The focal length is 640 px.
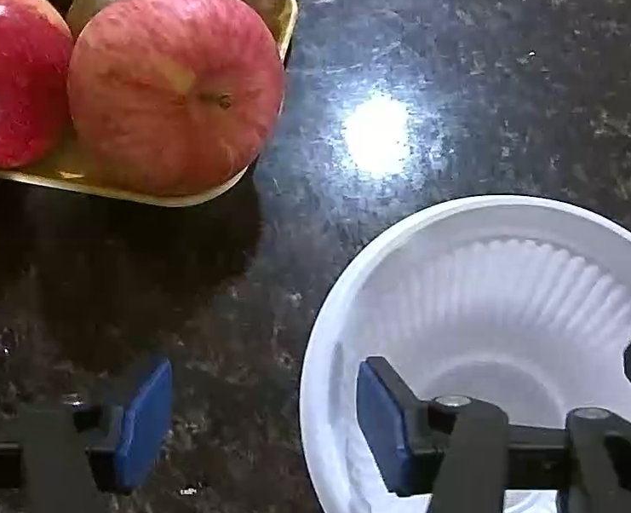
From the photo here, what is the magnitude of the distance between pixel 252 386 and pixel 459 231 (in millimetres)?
90

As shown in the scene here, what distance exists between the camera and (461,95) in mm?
300

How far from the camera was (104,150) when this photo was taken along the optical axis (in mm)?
219

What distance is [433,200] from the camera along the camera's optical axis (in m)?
0.266

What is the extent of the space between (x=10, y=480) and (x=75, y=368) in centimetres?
14.4

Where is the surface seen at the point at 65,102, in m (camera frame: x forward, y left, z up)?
(0.237, 0.100, 0.062)

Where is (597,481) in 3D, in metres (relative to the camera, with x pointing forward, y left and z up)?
(0.074, -0.037, -0.030)

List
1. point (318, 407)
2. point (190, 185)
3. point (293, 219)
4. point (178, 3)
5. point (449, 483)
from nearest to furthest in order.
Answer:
point (449, 483) → point (318, 407) → point (178, 3) → point (190, 185) → point (293, 219)

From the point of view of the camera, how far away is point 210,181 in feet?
0.768

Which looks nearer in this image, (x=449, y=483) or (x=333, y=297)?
(x=449, y=483)

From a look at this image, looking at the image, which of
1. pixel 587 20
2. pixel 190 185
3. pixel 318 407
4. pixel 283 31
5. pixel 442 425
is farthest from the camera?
pixel 587 20

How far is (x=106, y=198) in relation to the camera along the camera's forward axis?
0.259 metres

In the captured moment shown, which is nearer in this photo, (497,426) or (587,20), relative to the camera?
(497,426)

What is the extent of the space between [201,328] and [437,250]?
0.092m

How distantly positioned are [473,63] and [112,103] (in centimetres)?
19.1

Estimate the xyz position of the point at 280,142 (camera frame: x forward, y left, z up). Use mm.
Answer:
(280, 15, 51)

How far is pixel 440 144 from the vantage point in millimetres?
283

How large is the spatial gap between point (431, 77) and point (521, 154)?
0.061 meters

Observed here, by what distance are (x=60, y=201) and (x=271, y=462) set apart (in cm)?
14.2

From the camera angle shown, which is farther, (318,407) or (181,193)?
(181,193)

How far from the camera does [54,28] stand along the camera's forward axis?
226 mm

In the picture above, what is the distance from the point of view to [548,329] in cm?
21.2

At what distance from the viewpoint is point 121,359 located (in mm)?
224
